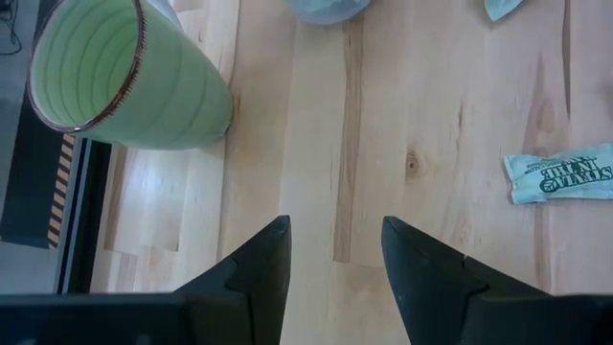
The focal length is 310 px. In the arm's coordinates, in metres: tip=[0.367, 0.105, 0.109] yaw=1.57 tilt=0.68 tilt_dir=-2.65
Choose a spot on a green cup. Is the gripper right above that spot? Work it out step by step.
Green cup: at (125, 86)
Spot straight below the gripper: (381, 240)
Gap right in the picture ≈ -0.102 m
Gap up in the picture ≈ 0.071 m
Picture right, in the arm's axes = (cos(yaw), sin(yaw)) = (cos(1.57), sin(1.57)) = (0.001, 1.000)
Picture up, in the arm's axes = (-sin(yaw), cos(yaw)) = (-1.000, 0.001)
Move = gap right * picture right + gap up * picture up = -0.102 * (0.001, 1.000) + 0.071 * (-1.000, 0.001) = (-0.071, -0.102) m
Goal = tip + move = (0.367, 0.105) + (-0.071, -0.102) = (0.296, 0.003) m
Distance to move = sqrt((-0.071)^2 + (-0.102)^2) = 0.124 m
Lined up (within 0.02 m)? 0.124 >= 0.02, so no
